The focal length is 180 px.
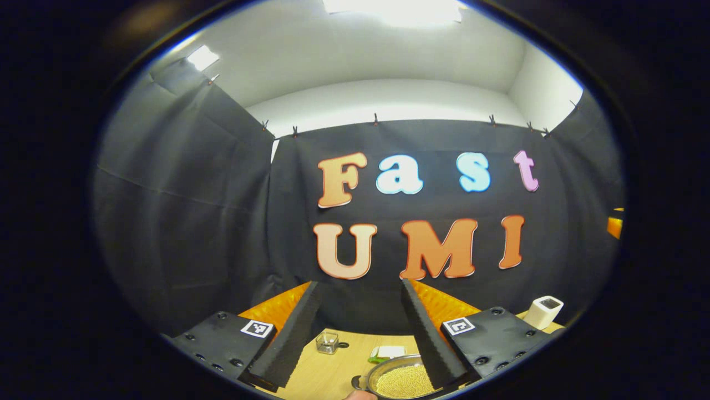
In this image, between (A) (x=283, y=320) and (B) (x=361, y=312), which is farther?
(B) (x=361, y=312)

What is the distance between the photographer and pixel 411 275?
0.547m

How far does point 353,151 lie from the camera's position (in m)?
0.753

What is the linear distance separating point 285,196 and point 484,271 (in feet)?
3.064

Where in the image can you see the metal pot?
[402,379]

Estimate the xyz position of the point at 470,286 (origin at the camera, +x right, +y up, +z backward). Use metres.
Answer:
(0.438, -0.366, -0.485)

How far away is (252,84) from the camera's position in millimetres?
1676

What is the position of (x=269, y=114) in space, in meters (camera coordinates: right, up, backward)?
(-1.311, 1.512, -2.141)

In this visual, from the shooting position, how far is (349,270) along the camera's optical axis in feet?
1.986

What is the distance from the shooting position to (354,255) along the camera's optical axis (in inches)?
24.38

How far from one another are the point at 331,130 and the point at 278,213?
0.549m

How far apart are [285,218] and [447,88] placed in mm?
1722

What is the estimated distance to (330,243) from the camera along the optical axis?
63.7 cm

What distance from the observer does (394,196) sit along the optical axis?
0.625m

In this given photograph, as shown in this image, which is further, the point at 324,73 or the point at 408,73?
the point at 324,73

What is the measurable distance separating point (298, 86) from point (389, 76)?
57.99 inches

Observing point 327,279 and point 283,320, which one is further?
point 327,279

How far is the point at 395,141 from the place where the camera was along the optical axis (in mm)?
709
